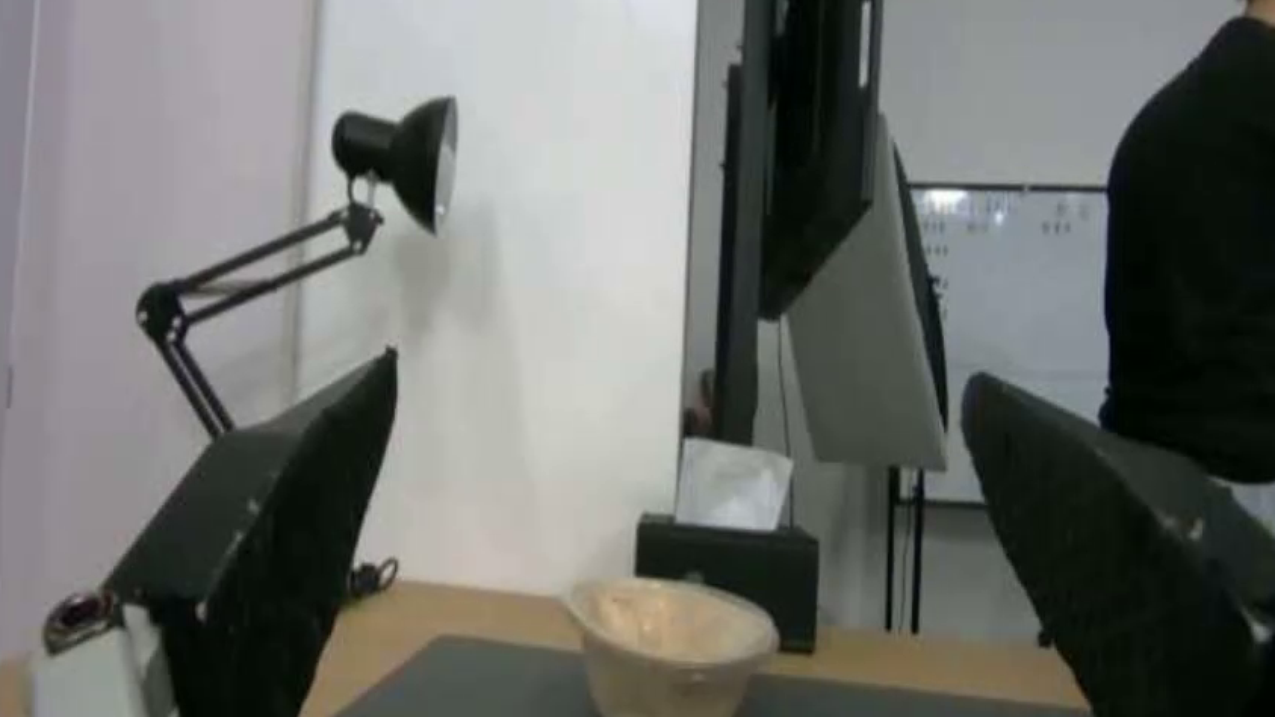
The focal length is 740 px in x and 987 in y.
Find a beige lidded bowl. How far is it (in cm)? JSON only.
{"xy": [670, 661], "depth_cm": 46.5}
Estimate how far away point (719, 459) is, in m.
0.857
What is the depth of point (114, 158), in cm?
101.5
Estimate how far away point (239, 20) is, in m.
1.012
